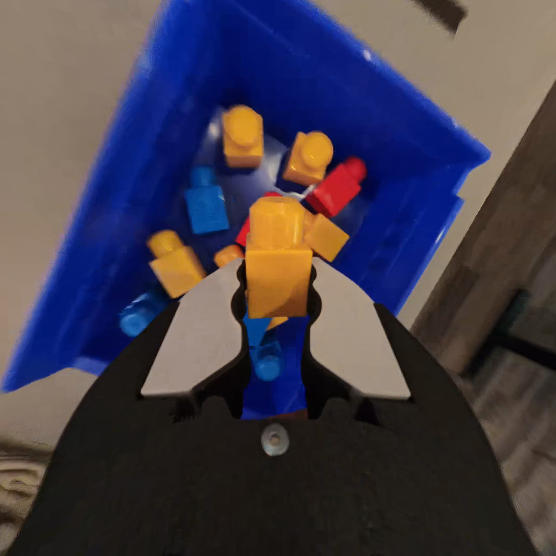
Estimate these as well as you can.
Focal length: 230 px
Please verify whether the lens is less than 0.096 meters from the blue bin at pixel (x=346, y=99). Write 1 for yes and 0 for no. 0
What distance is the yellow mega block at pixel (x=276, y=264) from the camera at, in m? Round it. Depth: 0.11 meters.
